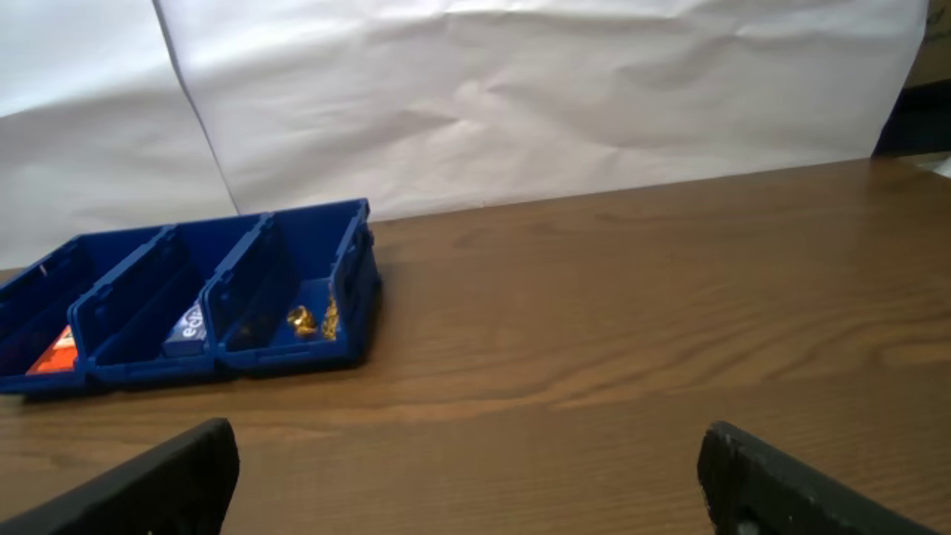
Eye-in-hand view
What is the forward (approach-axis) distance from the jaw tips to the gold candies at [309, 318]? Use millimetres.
Close to 283mm.
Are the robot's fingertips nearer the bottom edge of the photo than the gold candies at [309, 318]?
Yes.
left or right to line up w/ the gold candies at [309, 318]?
Should be left.
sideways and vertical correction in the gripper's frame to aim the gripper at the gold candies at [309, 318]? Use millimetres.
Go 149mm to the left and 166mm down.
